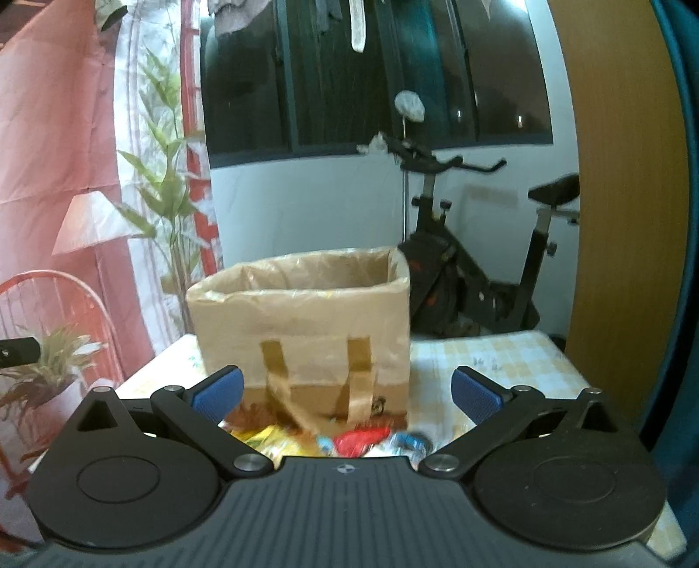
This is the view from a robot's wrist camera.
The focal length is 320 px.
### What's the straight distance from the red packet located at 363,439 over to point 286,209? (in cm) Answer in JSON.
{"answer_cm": 120.1}

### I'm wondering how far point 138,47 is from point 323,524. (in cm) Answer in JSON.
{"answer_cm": 101.5}

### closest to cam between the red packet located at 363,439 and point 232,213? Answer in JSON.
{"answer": "red packet located at 363,439"}

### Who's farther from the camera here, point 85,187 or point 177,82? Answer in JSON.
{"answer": "point 177,82"}

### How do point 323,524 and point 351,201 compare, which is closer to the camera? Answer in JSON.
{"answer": "point 323,524"}

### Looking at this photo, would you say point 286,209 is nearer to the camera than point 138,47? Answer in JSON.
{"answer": false}

